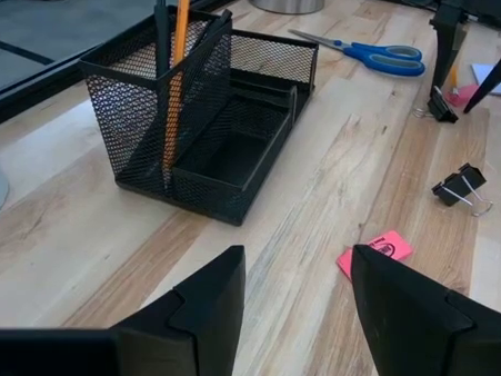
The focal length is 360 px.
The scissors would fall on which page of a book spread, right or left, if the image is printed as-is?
right
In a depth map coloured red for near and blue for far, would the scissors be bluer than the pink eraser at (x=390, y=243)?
yes
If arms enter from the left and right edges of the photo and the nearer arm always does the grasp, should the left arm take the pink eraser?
no
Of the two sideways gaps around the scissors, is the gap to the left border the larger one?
yes
